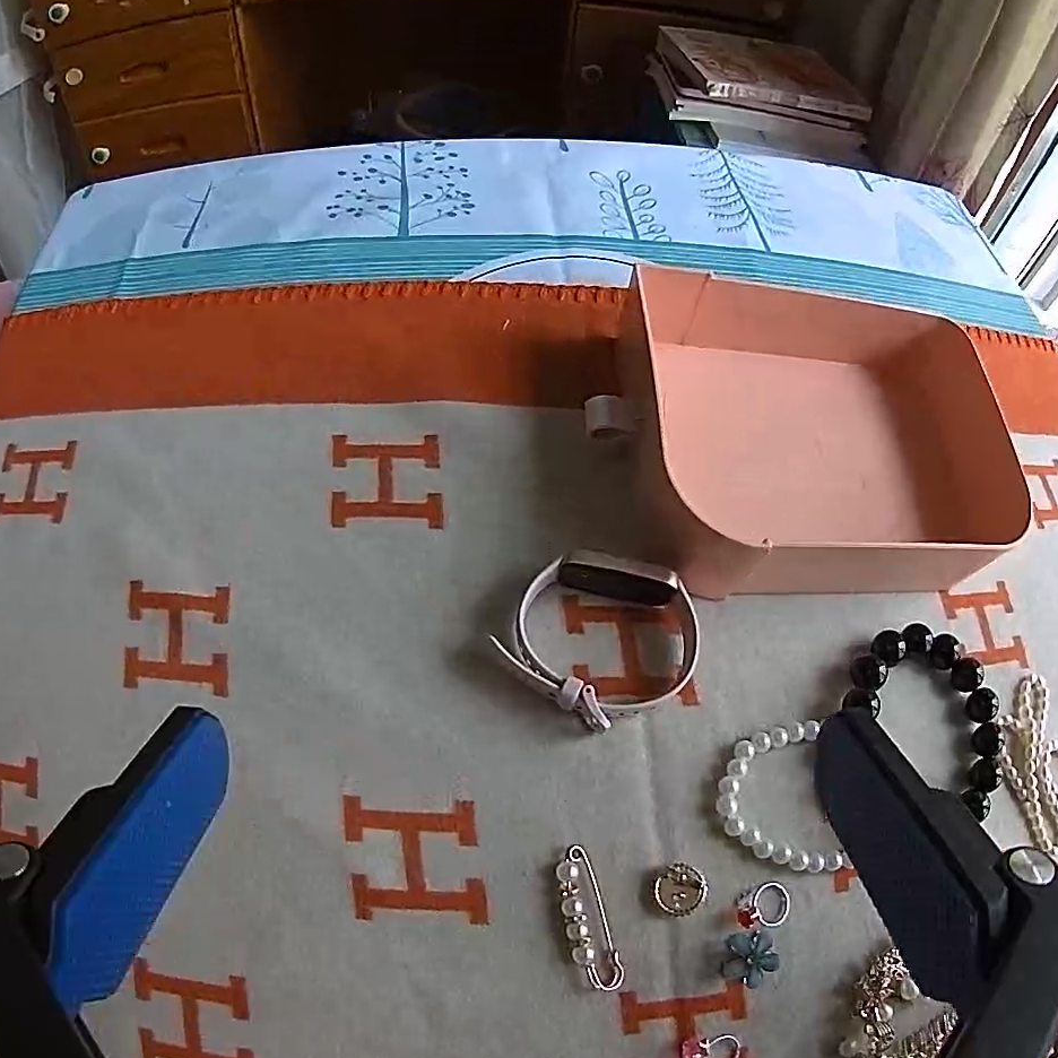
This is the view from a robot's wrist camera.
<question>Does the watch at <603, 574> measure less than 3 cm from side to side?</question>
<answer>no</answer>
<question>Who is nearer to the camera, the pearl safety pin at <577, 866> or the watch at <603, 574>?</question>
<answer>the pearl safety pin</answer>
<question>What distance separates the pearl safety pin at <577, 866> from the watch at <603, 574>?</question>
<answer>10.5 cm</answer>
